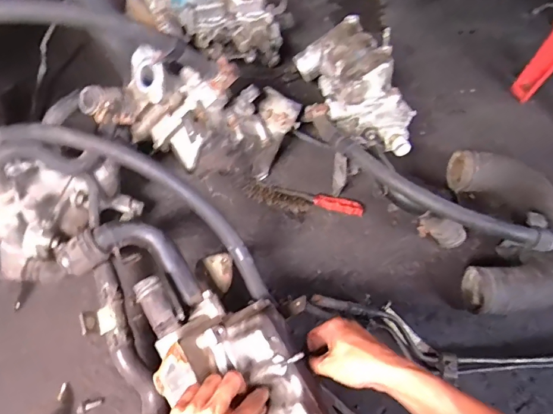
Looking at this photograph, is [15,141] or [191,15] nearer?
[15,141]

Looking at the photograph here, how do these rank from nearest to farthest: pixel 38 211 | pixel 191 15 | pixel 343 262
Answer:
pixel 38 211 < pixel 343 262 < pixel 191 15

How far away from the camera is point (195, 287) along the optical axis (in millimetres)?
573

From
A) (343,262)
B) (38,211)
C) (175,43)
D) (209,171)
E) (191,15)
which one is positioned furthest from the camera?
(191,15)

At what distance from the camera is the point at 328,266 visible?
762mm

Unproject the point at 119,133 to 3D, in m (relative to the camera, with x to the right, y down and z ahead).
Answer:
(-0.261, -0.121, 0.693)

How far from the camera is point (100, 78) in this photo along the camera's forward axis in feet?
3.12

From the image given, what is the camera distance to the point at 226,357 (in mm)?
480

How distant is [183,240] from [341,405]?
39.1 centimetres

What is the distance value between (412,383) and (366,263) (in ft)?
1.14

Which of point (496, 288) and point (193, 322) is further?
point (496, 288)

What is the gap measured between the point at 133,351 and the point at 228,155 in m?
0.35

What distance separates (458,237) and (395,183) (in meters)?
0.18

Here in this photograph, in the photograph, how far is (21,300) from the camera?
0.63 metres

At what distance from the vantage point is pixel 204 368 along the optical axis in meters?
0.48

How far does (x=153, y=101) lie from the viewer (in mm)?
630

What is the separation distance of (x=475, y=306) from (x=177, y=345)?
1.745ft

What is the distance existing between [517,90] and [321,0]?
588 millimetres

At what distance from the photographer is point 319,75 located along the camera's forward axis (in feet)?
3.17

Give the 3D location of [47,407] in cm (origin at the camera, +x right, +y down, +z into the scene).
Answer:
(-32.3, 28.3, 55.7)

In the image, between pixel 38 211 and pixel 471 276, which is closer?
pixel 38 211

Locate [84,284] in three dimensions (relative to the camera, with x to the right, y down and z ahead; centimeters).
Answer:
(-32.0, 12.9, 67.4)

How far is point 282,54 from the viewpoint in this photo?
1.06 m
